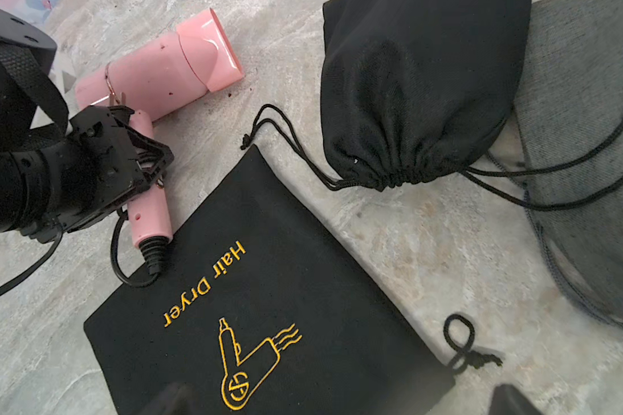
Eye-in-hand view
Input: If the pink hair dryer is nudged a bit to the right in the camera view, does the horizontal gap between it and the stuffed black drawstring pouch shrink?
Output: yes
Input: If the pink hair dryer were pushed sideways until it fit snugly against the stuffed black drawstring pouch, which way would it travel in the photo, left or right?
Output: right
